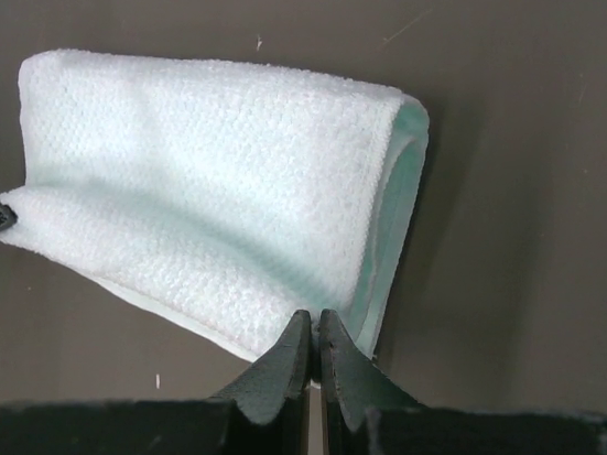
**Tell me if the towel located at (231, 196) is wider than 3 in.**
yep

